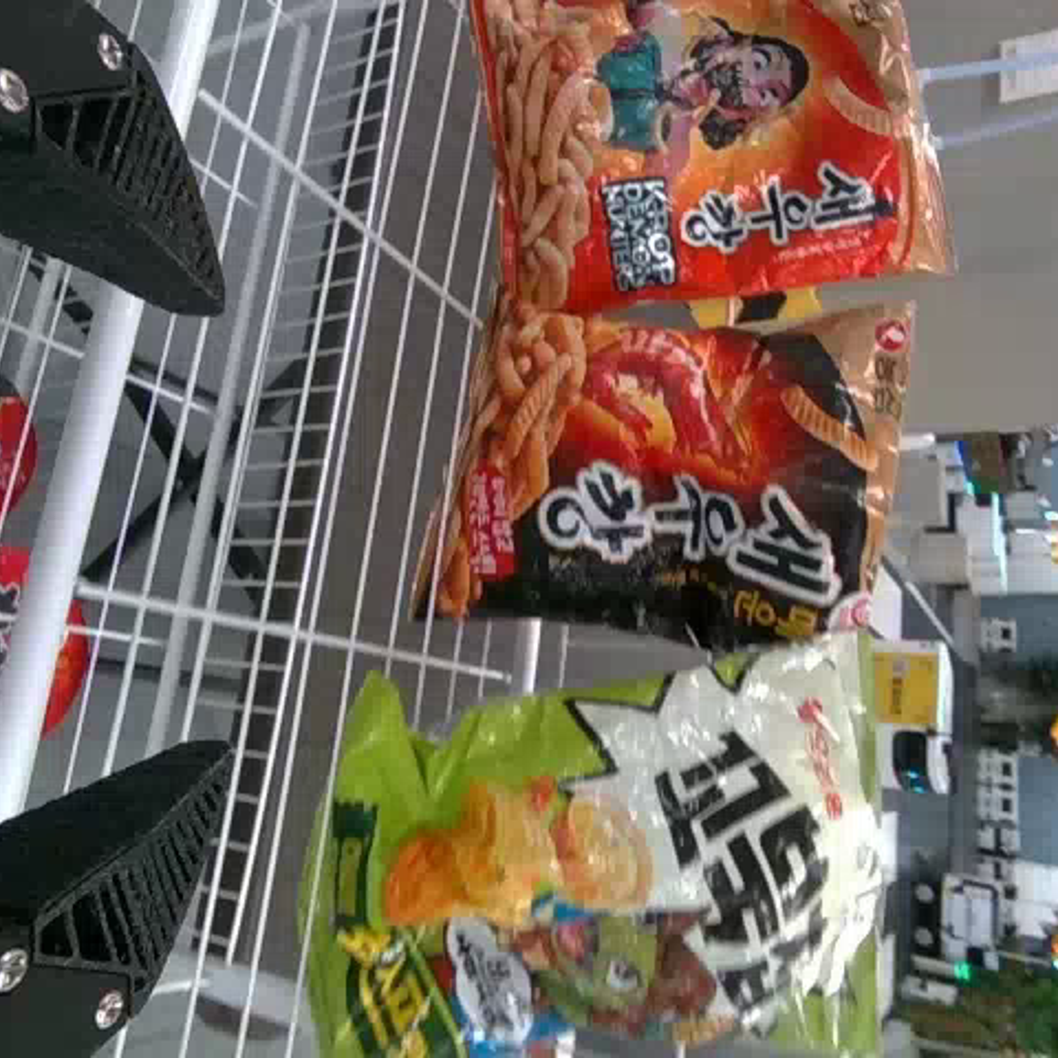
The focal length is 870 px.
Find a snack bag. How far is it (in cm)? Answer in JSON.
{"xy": [697, 148], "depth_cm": 41.1}
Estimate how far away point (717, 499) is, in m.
0.365
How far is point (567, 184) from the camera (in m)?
0.412
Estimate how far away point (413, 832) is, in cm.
31.8
